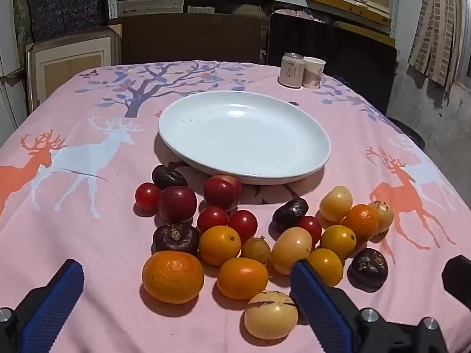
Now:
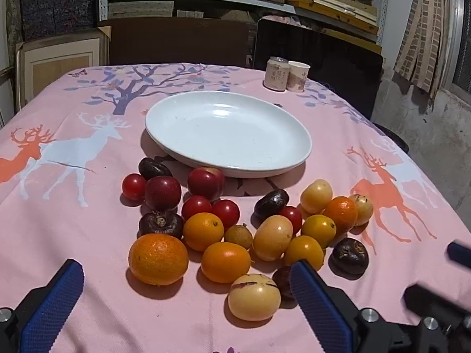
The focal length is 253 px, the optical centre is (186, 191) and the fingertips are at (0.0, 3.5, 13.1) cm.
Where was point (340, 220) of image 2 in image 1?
[360, 230]
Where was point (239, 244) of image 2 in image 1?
[257, 259]
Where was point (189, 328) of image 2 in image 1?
[203, 346]
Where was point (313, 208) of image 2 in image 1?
[333, 216]
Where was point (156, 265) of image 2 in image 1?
[170, 285]
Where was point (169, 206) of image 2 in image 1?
[184, 218]
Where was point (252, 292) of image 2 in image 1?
[269, 311]
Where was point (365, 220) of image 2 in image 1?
[385, 228]
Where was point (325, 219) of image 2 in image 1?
[345, 229]
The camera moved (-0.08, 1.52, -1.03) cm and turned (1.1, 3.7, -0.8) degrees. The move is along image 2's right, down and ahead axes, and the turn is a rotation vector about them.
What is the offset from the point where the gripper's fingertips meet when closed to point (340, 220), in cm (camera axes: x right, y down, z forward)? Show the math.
Match in image 1: (360, 230)
Lens distortion: too large to triangulate
Estimated depth ≈ 23.0 cm
Right of the camera ≈ 16.2 cm
Down from the camera ≈ 3.0 cm
Offset = (right, down, depth) − fingertips = (16.2, 3.0, 23.0) − (0.0, 3.5, 13.1) = (16.2, -0.5, 9.9) cm
Between the fingers? no
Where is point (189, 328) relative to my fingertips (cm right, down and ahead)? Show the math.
Match in image 1: (203, 346)
Lens distortion: too large to triangulate
Estimated depth ≈ 16.9 cm
Right of the camera ≈ 0.2 cm
Down from the camera ≈ 10.1 cm
Offset = (right, down, depth) − fingertips = (0.2, 10.1, 16.9) − (0.0, 3.5, 13.1) = (0.2, 6.6, 3.8) cm
Between the fingers? no
